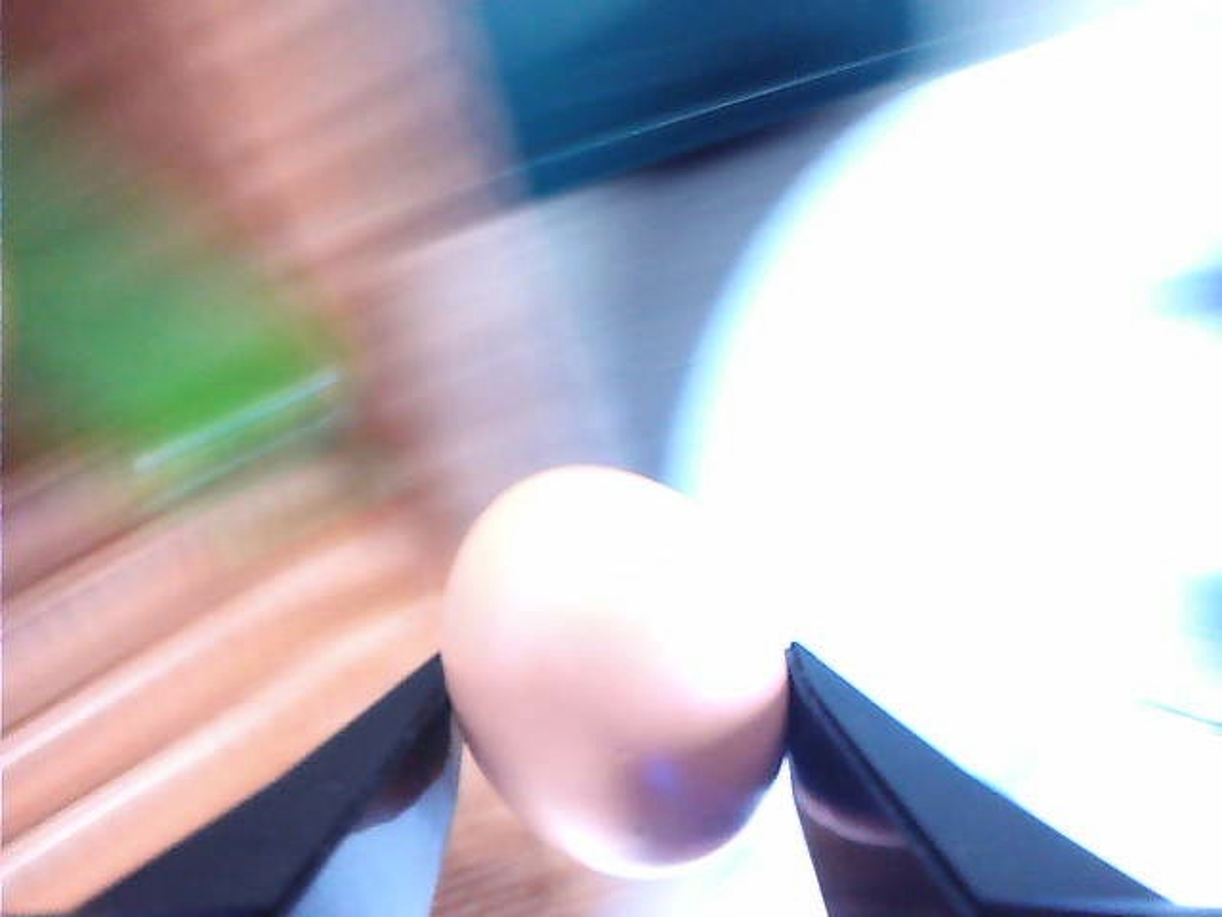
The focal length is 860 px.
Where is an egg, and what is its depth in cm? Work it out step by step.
Location: (613, 654)
Endpoints: (536, 475), (693, 859)
Apparent span = √((693 - 536)² + (859 - 475)²) = 415 px
Real span ≈ 4.9 cm
Depth = focal length · real span / apparent span = 860 · 4.9 / 415 = 10.2 cm
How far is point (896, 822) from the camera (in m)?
0.082
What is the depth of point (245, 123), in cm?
20.1
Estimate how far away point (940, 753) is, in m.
0.092
